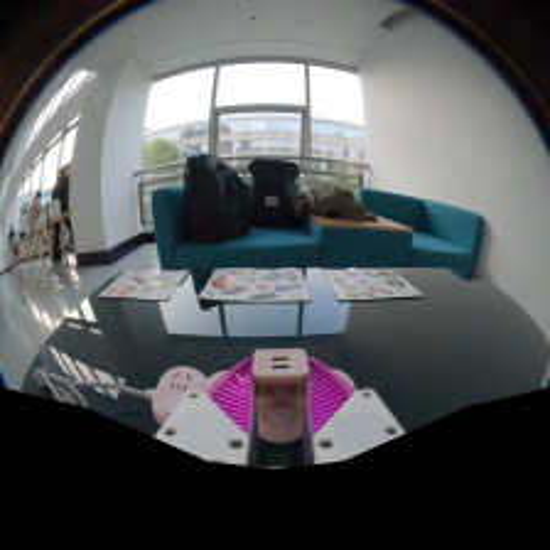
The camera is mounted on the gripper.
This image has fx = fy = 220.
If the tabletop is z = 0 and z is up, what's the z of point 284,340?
0.0 cm
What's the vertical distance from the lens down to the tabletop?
20.1 cm
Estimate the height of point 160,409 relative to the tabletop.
3.0 cm
